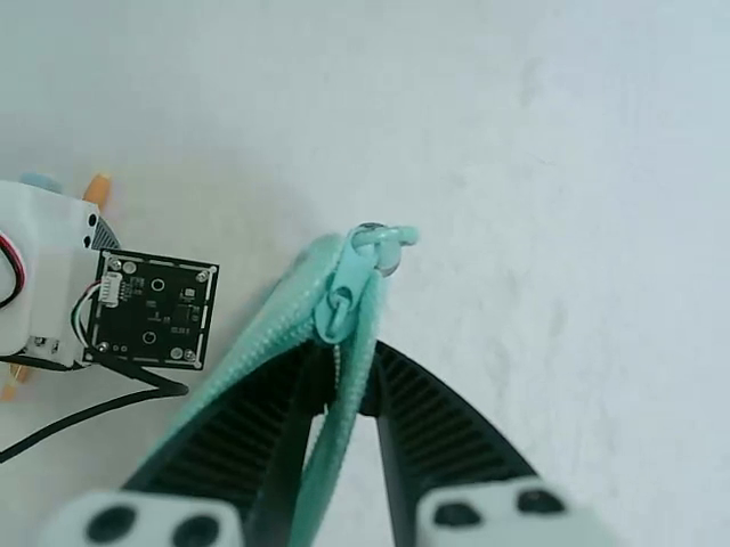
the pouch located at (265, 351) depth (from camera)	5.0 inches
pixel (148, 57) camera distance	11.7 inches
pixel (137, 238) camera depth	11.5 inches
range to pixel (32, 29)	11.7 inches
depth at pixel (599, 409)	11.8 inches
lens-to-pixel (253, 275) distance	11.7 inches
